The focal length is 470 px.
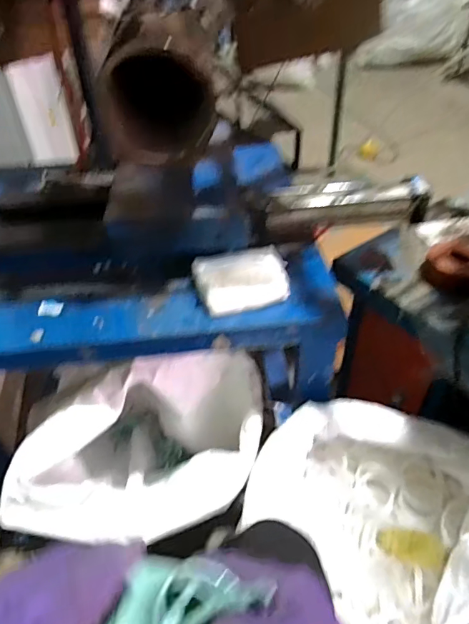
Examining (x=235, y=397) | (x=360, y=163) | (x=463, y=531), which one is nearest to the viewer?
(x=463, y=531)

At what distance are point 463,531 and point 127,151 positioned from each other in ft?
2.24

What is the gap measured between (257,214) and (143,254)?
18.5 cm

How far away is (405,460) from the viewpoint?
752 millimetres

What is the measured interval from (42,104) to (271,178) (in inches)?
38.37

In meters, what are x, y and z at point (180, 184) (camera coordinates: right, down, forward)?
(-0.077, -0.182, 0.666)

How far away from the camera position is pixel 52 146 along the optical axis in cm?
156.7

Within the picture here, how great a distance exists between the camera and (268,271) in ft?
2.23

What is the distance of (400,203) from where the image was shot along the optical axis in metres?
0.76

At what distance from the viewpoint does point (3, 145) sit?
1.30m

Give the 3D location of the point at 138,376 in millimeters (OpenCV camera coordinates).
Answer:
(-153, 103, 741)

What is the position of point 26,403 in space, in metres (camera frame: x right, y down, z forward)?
(-0.633, 0.280, 1.421)

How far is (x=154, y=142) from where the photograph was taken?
0.68m

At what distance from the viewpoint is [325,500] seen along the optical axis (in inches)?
28.67

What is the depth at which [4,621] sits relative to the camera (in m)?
0.25

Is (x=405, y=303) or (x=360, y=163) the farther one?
(x=360, y=163)

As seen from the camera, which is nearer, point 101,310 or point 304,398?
point 101,310

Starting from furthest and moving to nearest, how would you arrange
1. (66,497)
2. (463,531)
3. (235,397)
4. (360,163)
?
1. (360,163)
2. (235,397)
3. (66,497)
4. (463,531)

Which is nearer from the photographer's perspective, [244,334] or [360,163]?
[244,334]

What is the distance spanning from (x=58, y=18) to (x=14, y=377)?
3.164 feet

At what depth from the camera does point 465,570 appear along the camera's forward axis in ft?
1.94

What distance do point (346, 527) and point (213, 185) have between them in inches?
22.22

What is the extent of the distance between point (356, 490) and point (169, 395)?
1.143 feet
